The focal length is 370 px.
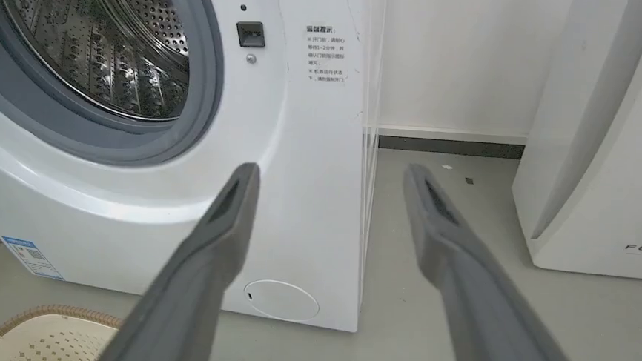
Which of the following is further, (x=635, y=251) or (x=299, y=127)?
(x=635, y=251)

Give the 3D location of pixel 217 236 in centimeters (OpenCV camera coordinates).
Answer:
(-2.3, 1.2, 8.4)

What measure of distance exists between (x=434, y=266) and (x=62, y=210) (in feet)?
1.869

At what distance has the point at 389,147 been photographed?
3.166 ft

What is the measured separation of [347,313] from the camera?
21.13 inches

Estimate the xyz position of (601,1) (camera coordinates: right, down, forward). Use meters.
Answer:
(0.357, -0.227, 0.433)

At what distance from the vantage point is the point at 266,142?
374 mm

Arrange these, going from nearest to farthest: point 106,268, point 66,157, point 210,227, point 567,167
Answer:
point 210,227 < point 66,157 < point 567,167 < point 106,268

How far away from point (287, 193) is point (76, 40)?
40.8 centimetres

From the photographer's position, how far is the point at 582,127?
1.616 ft

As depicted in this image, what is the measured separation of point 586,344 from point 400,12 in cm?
66.9

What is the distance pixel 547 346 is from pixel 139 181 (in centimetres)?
48.3

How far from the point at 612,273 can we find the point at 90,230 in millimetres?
838

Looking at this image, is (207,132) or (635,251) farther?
(635,251)

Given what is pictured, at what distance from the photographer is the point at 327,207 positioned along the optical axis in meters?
0.397

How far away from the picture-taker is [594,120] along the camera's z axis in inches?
18.87

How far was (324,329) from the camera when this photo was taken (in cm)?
60.7

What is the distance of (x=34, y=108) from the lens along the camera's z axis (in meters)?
0.441

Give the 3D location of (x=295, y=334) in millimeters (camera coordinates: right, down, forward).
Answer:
(-41, 246, 603)

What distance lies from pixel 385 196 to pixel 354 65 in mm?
578

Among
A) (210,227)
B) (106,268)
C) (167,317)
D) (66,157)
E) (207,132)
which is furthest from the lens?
(106,268)

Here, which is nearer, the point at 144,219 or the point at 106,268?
the point at 144,219

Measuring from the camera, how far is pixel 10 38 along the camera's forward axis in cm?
44.3
